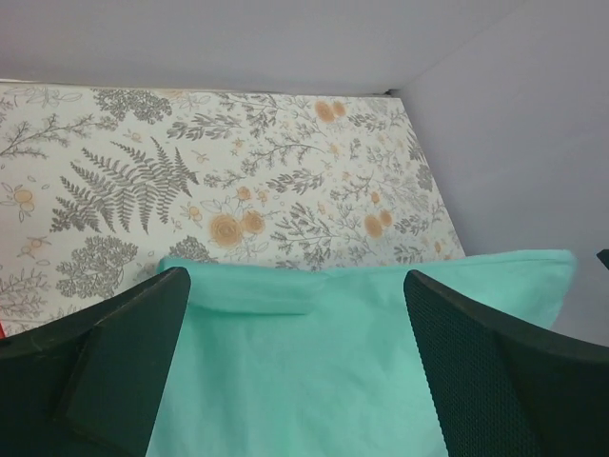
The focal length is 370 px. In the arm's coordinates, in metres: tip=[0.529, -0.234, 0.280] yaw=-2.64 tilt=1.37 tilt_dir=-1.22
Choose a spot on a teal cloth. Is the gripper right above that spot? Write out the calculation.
Teal cloth: at (297, 364)
Going straight down, the gripper lands at: (126, 347)
Offset right in the image ~ 0.169 m
Offset up in the image ~ -0.005 m
Image right, in the arm's axes = (cos(yaw), sin(yaw)) = (cos(-2.64), sin(-2.64)) = (-0.877, -0.481)
Image up, in the arm's axes = (-sin(yaw), cos(yaw)) = (0.481, -0.877)
Move = offset right * image right + offset up * image up = 0.169 * (-0.877, -0.481) + (-0.005) * (0.481, -0.877) = (-0.151, -0.077) m
New position = tip + move = (0.529, -0.234) + (-0.151, -0.077) = (0.378, -0.311) m
Length of the move = sqrt((-0.151)**2 + (-0.077)**2) = 0.169 m
Lined up (within 0.02 m)? 0.169 >= 0.02, so no
